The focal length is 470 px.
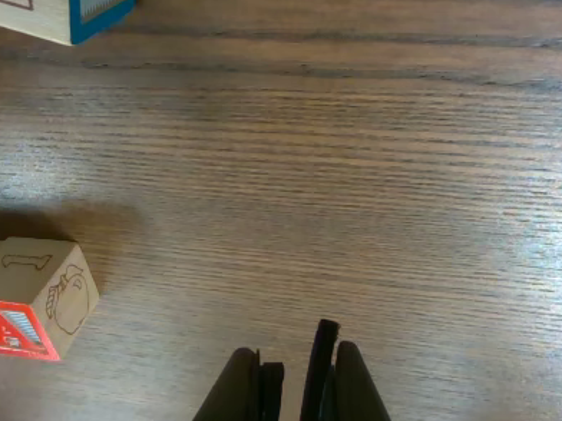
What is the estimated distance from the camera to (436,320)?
159 mm

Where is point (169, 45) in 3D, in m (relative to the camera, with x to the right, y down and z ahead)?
(-0.028, -0.042, 0.116)

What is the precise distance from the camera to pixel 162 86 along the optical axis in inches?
4.84

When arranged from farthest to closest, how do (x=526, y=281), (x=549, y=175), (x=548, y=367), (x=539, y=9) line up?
(x=548, y=367) → (x=526, y=281) → (x=549, y=175) → (x=539, y=9)

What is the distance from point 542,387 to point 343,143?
12.1cm

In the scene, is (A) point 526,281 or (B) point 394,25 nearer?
(B) point 394,25

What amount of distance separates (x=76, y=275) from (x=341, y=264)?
9.5cm

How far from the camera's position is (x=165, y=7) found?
110mm

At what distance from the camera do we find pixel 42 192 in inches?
6.06

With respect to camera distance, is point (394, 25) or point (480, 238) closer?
point (394, 25)

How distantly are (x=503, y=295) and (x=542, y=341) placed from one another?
2.6 centimetres

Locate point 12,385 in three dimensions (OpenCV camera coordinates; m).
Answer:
(-0.144, 0.094, 0.243)

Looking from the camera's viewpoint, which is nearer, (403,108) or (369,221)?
(403,108)

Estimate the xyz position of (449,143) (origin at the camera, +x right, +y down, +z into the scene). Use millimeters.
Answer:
(43, -17, 120)

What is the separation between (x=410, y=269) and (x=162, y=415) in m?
0.157

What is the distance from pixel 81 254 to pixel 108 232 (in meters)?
0.017

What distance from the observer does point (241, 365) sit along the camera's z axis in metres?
0.079

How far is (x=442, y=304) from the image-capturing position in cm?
15.4

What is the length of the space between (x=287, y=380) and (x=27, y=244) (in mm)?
115

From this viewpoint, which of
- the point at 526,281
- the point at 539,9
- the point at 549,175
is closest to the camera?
the point at 539,9

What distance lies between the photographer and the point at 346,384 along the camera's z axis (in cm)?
7.2

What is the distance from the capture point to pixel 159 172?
141 millimetres

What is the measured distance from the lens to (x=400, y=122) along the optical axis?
0.389 ft
